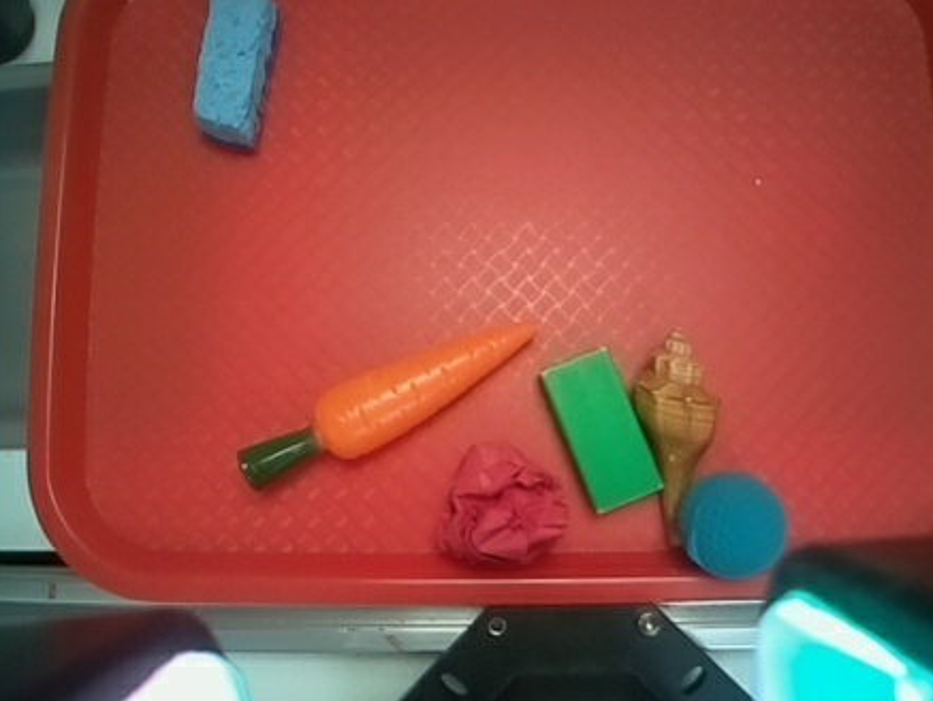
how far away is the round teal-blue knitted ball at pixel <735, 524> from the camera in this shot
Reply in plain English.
From where the picture was taken, the round teal-blue knitted ball at pixel <735, 524> is about 27.5 cm away.
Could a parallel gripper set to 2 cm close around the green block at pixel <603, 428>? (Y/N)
N.
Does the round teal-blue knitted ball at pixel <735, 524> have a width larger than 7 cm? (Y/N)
N.
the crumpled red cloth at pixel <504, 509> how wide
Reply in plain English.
A gripper closing on the crumpled red cloth at pixel <504, 509> needs an opening of about 4.6 cm.
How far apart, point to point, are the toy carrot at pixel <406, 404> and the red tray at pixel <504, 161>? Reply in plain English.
The toy carrot at pixel <406, 404> and the red tray at pixel <504, 161> sit about 11.4 cm from each other.
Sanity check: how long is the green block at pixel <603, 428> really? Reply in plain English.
The estimated length of the green block at pixel <603, 428> is 6.2 cm.
